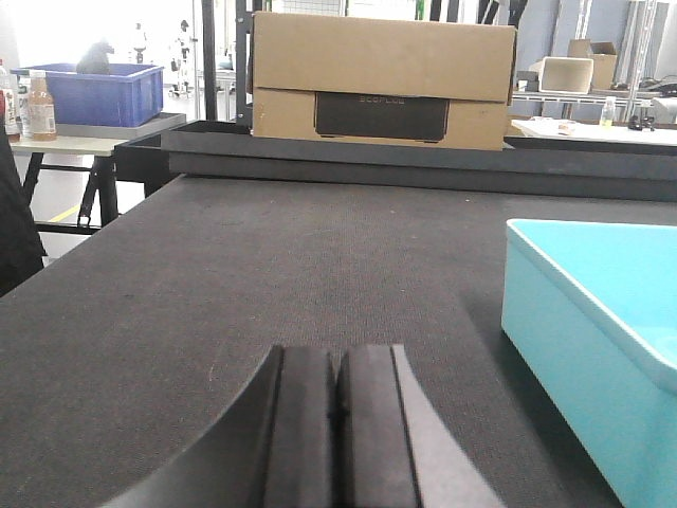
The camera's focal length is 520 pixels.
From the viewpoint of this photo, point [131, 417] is 35 centimetres away.
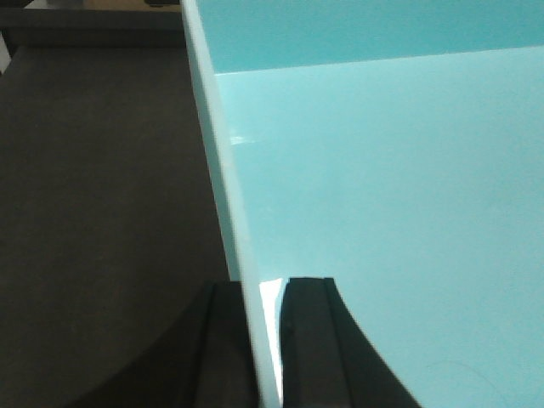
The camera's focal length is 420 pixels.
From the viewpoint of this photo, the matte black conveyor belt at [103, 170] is 64 centimetres away.
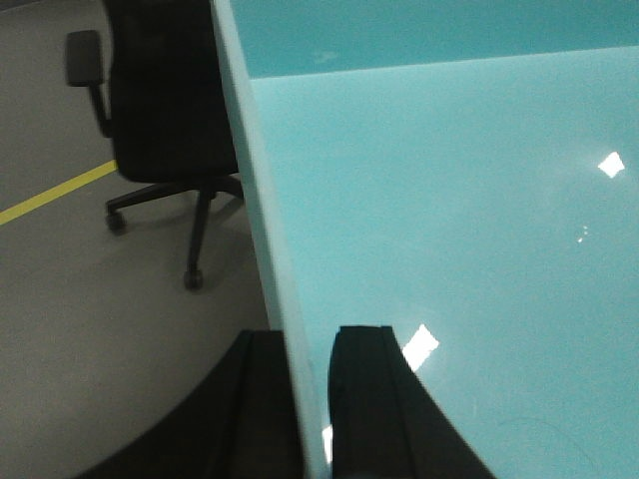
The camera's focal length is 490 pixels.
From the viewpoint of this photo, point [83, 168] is 169 centimetres away.
